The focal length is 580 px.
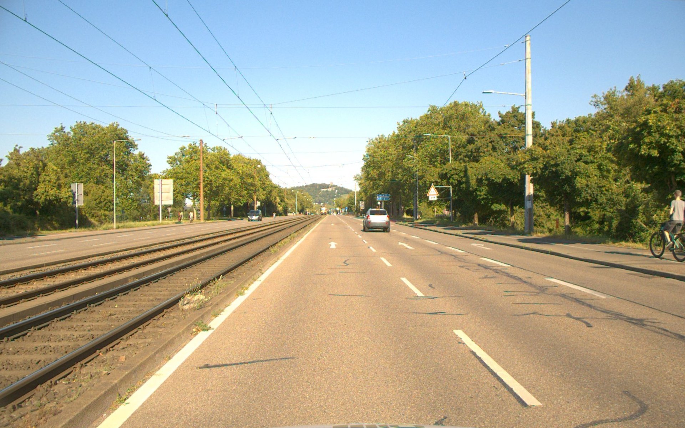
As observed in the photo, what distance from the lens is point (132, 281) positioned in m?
13.7

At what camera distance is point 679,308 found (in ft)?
30.4

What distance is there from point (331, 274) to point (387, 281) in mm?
1896

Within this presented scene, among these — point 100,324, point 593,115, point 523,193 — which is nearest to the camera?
point 100,324

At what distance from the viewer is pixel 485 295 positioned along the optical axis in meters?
10.6

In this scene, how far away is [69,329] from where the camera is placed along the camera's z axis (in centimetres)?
831

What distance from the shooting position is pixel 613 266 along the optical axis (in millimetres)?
16617

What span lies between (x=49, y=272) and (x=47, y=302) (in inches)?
216

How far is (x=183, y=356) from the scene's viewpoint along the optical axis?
607cm

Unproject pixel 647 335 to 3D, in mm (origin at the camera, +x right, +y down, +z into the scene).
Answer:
(3805, 1513, 7323)

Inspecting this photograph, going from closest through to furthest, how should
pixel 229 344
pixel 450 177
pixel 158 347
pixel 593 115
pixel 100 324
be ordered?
pixel 158 347 → pixel 229 344 → pixel 100 324 → pixel 593 115 → pixel 450 177

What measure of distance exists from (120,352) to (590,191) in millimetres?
25932

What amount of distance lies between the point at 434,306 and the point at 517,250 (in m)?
15.0

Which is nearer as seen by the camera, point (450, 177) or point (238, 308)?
point (238, 308)

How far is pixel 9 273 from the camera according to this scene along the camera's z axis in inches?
574

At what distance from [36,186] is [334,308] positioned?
1695 inches

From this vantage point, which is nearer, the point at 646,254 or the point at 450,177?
the point at 646,254

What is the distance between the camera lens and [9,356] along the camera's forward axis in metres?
6.72

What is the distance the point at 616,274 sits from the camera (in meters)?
14.4

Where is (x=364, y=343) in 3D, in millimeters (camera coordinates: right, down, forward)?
(189, 1494, 6792)

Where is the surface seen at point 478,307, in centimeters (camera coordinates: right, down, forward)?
(209, 149, 926)

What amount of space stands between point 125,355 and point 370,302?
4.56 m
